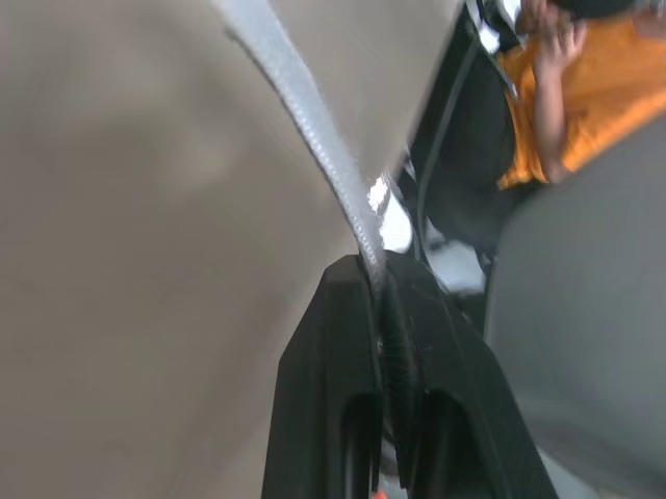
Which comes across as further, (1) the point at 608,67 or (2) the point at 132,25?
(1) the point at 608,67

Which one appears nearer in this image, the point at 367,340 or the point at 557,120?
the point at 367,340

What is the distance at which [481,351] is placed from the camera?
6.6 cm

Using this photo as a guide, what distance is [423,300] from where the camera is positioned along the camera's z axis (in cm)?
7.2

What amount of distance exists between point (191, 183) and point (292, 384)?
8.3 cm

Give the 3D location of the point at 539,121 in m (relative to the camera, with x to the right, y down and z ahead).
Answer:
(0.481, -0.310, 0.963)

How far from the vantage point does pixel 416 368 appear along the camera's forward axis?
6.2cm

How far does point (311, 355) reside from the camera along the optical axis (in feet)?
0.211

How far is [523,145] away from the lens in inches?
39.61

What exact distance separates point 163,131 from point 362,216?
78mm

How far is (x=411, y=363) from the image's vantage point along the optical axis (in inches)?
2.49

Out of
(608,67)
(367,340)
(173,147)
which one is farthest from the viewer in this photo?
(608,67)

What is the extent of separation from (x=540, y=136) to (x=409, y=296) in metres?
1.058

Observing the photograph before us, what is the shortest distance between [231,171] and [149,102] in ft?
0.102

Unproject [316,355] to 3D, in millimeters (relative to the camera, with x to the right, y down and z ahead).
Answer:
(-3, 16, 64)

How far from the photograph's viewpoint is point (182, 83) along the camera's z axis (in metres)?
0.130

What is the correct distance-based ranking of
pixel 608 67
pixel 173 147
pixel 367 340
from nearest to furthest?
pixel 367 340
pixel 173 147
pixel 608 67

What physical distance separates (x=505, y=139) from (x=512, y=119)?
2.35 inches

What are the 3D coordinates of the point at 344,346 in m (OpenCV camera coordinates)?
(0.001, 0.015, 0.064)

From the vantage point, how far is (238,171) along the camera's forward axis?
13.5 centimetres

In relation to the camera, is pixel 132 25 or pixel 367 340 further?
pixel 132 25

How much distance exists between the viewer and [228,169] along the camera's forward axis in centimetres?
13.3

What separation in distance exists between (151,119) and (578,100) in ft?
3.518
